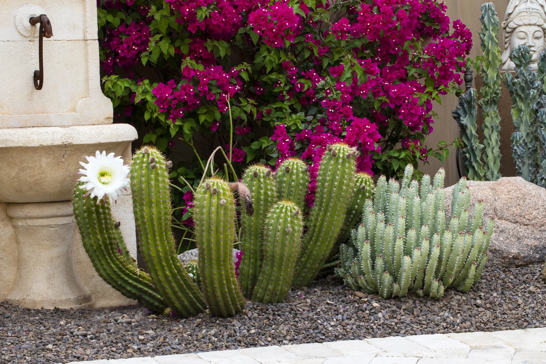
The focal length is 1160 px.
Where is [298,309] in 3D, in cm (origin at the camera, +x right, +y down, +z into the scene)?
(13, 65, 591)

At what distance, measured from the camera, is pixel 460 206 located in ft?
22.0

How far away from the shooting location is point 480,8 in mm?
11109

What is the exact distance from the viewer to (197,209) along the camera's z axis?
5270mm

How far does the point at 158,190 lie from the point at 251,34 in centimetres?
278

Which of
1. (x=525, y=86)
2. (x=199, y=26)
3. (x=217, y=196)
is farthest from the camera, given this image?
(x=525, y=86)

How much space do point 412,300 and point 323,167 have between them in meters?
0.87

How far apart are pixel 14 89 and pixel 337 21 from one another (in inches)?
138

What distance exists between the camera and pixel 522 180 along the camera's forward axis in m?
8.25

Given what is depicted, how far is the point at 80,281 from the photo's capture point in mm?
6711

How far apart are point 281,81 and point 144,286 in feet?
8.93

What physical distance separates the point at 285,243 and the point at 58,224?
1495mm

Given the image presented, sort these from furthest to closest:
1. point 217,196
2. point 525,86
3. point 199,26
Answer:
point 525,86, point 199,26, point 217,196

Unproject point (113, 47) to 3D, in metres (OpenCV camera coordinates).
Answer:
(-1.11, -0.94, 8.10)

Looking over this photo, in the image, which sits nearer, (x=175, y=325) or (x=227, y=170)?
(x=175, y=325)

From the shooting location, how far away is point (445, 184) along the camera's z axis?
1128 cm

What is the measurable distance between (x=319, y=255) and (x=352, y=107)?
2.66m

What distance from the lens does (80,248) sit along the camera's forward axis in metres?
6.70

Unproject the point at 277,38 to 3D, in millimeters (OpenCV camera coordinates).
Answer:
(31, -956, 7715)

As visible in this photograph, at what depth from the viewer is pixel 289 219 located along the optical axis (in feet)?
18.2

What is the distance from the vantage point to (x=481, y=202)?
21.6 feet

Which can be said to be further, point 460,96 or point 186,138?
point 460,96
